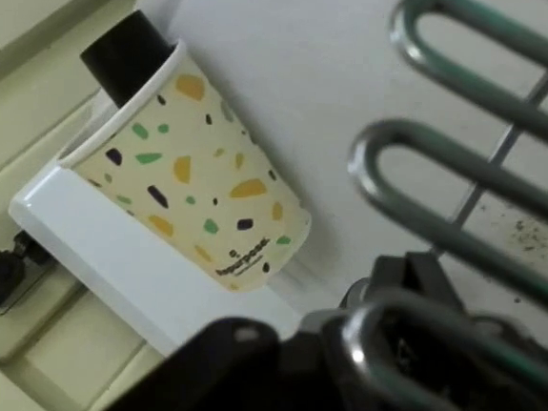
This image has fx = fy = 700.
Which is closer to where the photo was taken from, the spot at pixel column 261, row 247 or the spot at pixel column 351, row 265? Return JSON.
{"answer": "spot at pixel column 261, row 247"}
What's the z-distance of the spot at pixel column 517, row 225 from the camera? Give it in inches. Return JSON.
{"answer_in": 11.9}
What's the distance from my viewpoint to the spot at pixel column 254, row 248? Give it in inches. Return JSON.
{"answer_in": 13.3}
The spot at pixel column 232, row 93 is how far from the camera? Give it in inches. Return JSON.
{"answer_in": 14.0}
